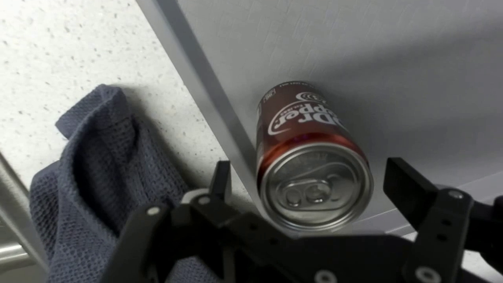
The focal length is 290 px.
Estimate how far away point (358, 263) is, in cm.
8.5
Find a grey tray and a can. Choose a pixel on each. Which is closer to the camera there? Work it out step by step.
Grey tray: pixel (401, 57), depth: about 21.4 cm
Can: pixel (315, 182), depth: about 14.1 cm
Compare the depths: 14.1 < 21.4
Answer: can
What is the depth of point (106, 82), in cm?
22.0
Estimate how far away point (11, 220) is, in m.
0.257
